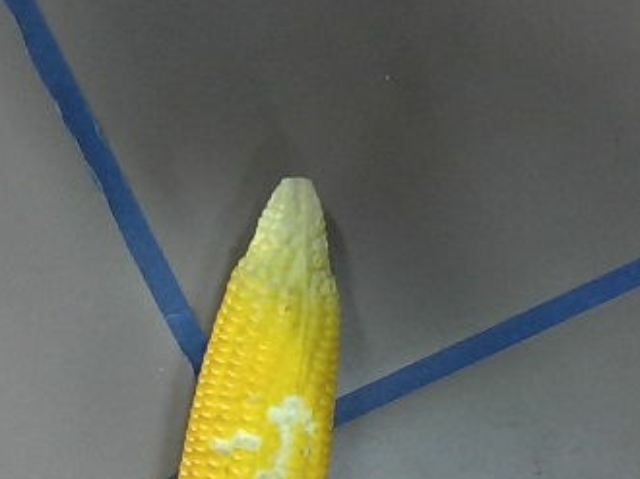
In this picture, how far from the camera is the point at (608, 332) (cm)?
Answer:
33.1 cm
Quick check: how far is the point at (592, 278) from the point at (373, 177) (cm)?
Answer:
9.0 cm
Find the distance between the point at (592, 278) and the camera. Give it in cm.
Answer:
32.7 cm
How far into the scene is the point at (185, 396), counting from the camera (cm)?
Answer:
32.6 cm
